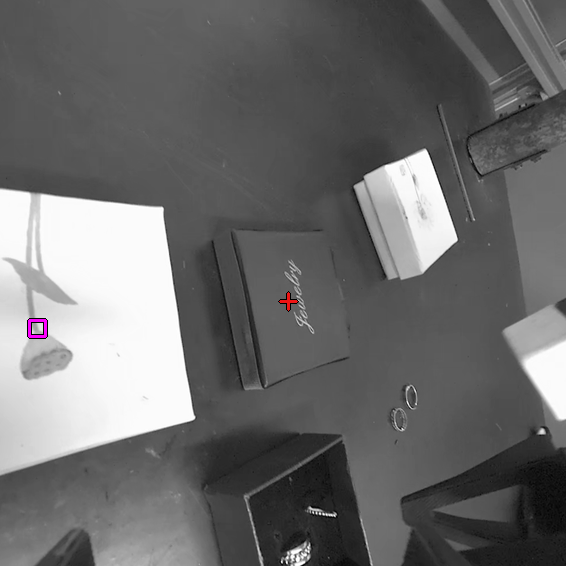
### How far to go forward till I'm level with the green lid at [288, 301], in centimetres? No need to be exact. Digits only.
14

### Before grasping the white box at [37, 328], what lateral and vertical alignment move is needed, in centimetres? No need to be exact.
left 7; up 2

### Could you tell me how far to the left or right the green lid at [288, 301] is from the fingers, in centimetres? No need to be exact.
right 2

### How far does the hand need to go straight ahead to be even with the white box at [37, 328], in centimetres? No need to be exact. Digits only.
5

